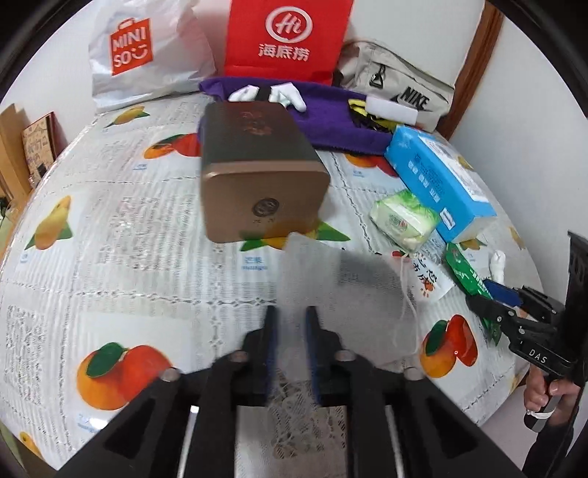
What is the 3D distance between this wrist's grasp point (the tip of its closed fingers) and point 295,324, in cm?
1.0

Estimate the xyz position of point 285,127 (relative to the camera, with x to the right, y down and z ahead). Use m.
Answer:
(-0.004, -0.096, 0.150)

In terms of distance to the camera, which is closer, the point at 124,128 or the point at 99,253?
the point at 99,253

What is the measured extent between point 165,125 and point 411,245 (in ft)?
1.074

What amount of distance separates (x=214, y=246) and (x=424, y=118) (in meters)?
0.589

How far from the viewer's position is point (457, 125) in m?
0.530

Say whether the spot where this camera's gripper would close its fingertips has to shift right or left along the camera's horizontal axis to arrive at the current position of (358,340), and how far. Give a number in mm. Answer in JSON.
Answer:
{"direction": "right", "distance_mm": 45}

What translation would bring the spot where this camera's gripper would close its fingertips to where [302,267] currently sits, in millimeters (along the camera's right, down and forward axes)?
(9, -27, 28)

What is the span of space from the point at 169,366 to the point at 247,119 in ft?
0.577

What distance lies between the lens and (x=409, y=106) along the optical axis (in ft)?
1.291

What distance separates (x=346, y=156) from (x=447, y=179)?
127 millimetres

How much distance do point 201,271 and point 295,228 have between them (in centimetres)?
7.5

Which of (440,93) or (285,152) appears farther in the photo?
(440,93)

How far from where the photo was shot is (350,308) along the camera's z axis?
15.0 centimetres

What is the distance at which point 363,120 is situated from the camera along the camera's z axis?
0.313 metres

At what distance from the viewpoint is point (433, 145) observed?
22.6 centimetres

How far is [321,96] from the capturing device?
358 mm

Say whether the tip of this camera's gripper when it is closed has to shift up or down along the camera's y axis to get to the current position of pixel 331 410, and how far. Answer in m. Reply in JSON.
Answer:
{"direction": "down", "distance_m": 0.055}

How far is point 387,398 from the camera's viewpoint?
0.065 meters

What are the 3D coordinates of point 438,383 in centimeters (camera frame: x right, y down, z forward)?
(11.4, 9.8, 12.4)

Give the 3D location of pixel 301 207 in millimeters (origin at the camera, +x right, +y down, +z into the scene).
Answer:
(8, -32, 150)

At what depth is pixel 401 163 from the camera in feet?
0.823

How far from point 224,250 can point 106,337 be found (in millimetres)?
105

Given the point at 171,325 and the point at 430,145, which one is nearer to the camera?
the point at 171,325

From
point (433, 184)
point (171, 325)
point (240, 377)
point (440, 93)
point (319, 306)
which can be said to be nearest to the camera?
point (240, 377)

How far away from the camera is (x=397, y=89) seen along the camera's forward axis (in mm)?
362

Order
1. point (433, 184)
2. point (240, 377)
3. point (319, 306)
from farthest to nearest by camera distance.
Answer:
point (433, 184)
point (319, 306)
point (240, 377)
